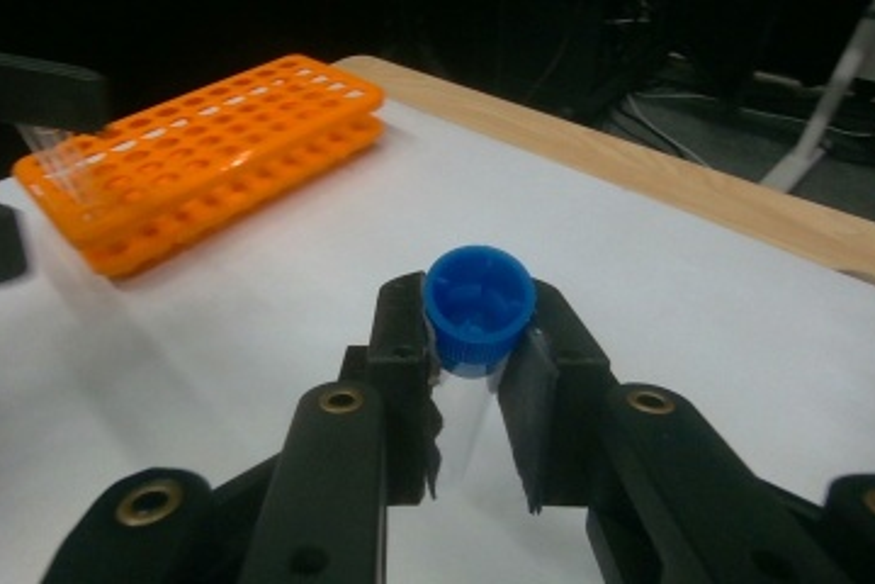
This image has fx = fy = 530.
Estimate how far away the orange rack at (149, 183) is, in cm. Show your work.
True size ≈ 23.7 cm
Edge pixels: (56, 225), (380, 91)
Apparent size = √((380 − 56)² + (225 − 91)²) = 351 px
Depth = focal length × true size ÷ apparent size = 530 × 23.7 ÷ 351 = 35.8 cm
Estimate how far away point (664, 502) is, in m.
0.053
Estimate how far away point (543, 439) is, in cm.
7.7
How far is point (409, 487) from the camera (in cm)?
8.1
